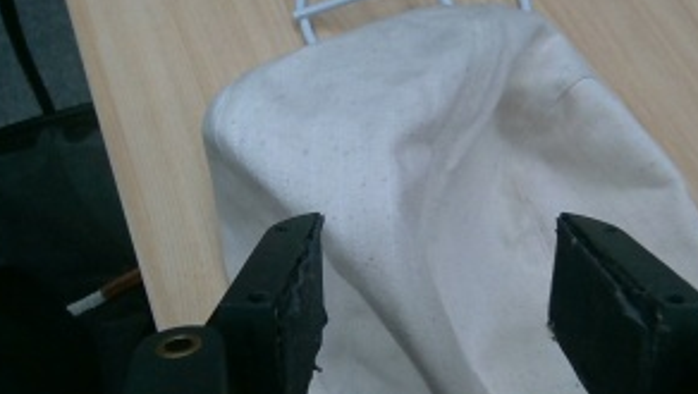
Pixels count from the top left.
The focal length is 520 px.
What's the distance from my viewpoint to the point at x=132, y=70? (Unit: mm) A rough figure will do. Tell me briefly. The depth at the point at x=132, y=70 is 300 millimeters.
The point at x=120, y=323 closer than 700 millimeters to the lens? yes
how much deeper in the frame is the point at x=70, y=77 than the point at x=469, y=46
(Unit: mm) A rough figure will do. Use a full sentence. The depth offset of the point at x=70, y=77 relative to the point at x=469, y=46 is 977 millimeters.
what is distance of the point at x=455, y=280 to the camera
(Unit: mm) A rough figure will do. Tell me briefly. The point at x=455, y=280 is at a depth of 215 millimeters.
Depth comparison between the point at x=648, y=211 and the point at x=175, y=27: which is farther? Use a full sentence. Measured from the camera, the farther of the point at x=648, y=211 and the point at x=175, y=27 is the point at x=175, y=27.
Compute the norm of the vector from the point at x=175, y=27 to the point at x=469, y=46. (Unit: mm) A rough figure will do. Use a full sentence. Going straight from the point at x=175, y=27 to the point at x=469, y=46 covers 201 millimeters.
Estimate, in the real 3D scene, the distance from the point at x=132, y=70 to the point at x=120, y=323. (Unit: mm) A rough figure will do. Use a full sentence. The point at x=132, y=70 and the point at x=120, y=323 sit about 138 millimeters from each other.
